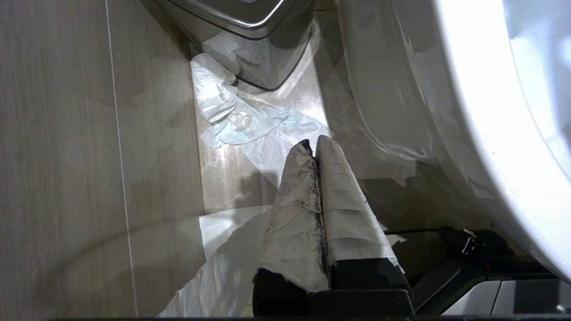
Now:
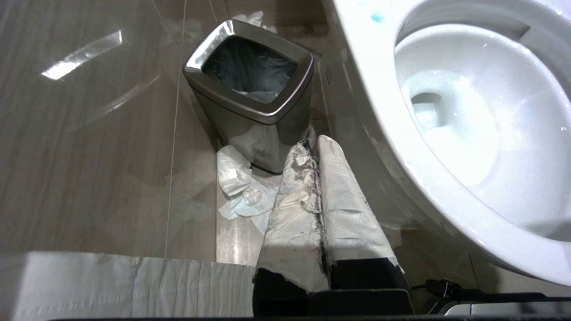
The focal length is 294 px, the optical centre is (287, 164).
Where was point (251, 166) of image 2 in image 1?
[237, 79]
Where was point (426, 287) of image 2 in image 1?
[440, 233]
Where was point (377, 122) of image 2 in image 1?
[449, 74]
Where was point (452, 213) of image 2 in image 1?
[549, 240]
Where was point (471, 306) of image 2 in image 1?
[500, 285]
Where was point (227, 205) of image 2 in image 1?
[210, 131]
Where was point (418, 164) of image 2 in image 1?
[510, 157]
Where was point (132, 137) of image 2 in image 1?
[22, 94]
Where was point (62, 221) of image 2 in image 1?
out of view
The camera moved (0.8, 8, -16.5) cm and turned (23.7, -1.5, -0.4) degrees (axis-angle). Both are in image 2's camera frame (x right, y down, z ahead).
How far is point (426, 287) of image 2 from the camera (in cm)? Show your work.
Match in image 1: (440, 233)
Lens distortion: small
With the camera's turn undone = (440, 233) rotated by (-23.7, 1.5, 0.4) degrees = (484, 389)
Shift in y = 389 - 287 = 102 px
Pixels from centre = 389 - 164 = 225 px
Depth = (focal length * move down - pixels from centre * move ahead) / shift = (294 * 8 - 225 * (-16.5)) / 102 = (2352 - (-3712.5)) / 102 = 6064.5 / 102 = 59.5 cm
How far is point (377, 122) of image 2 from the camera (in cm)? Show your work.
Match in image 1: (449, 74)
Lens distortion: small
With the camera's turn undone = (449, 74) rotated by (-23.7, 1.5, 0.4) degrees = (453, 199)
Shift in y = 199 - 122 = 77 px
Pixels from centre = 199 - 164 = 35 px
Depth = (focal length * move down - pixels from centre * move ahead) / shift = (294 * 8 - 35 * (-16.5)) / 77 = (2352 - (-577.5)) / 77 = 2929.5 / 77 = 38.0 cm
